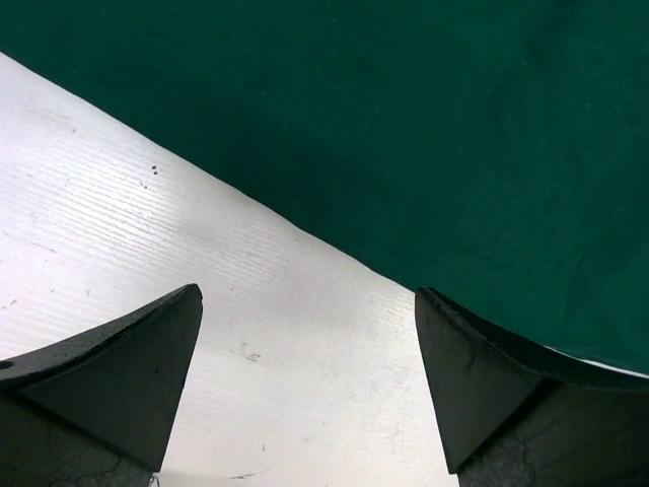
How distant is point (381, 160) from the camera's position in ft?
0.786

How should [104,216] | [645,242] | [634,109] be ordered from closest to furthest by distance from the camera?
[104,216] → [634,109] → [645,242]

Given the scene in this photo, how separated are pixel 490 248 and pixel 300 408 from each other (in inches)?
6.95

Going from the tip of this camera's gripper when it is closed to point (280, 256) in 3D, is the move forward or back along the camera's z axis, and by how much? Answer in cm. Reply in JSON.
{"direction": "forward", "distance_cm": 10.1}

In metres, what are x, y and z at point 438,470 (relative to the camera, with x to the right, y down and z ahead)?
(0.104, 0.198, 0.353)

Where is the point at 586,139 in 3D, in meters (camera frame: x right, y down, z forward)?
(0.164, -0.068, 0.245)

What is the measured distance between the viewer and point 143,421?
0.332 ft

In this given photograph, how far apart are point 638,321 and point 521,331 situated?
0.088 metres

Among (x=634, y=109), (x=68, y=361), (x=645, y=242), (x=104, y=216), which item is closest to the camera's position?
(x=68, y=361)

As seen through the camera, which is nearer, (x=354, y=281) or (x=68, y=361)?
(x=68, y=361)

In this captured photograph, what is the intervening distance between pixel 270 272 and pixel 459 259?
0.125 metres

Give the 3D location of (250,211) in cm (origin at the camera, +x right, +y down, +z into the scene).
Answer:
(-4.2, -2.2, 23.6)

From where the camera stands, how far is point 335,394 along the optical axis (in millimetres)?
296

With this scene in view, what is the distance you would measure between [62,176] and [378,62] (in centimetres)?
18.1

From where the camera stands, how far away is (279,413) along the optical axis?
11.45 inches

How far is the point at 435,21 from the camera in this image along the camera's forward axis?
220 mm

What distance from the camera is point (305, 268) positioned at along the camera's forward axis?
25.7 centimetres

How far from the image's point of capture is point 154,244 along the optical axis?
9.04 inches

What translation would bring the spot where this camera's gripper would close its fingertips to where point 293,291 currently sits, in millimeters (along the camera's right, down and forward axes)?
(-14, 11, 111)

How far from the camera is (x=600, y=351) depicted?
0.292 meters

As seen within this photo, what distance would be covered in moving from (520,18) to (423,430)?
30.4 centimetres

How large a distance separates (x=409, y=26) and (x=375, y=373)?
0.231 m

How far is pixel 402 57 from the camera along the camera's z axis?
22.3cm

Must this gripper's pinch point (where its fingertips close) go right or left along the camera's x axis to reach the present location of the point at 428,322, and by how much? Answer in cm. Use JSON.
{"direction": "right", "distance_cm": 4.0}

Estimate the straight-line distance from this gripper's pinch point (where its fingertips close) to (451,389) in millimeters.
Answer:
62

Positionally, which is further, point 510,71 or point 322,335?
point 322,335

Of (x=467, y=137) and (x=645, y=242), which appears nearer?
(x=467, y=137)
